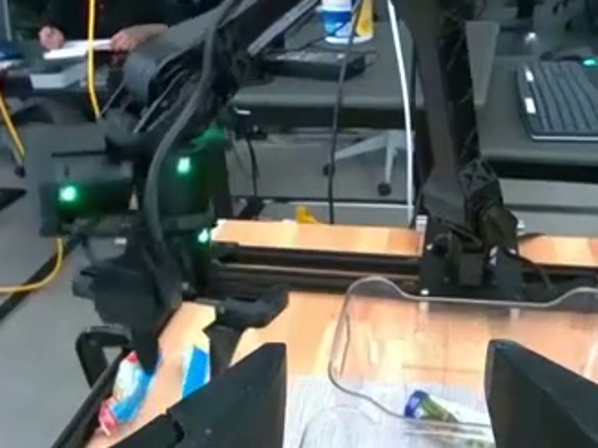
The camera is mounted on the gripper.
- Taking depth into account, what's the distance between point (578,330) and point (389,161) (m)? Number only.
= 2.79
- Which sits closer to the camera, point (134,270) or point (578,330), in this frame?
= point (134,270)
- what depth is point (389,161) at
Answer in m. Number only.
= 3.38
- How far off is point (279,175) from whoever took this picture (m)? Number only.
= 3.39
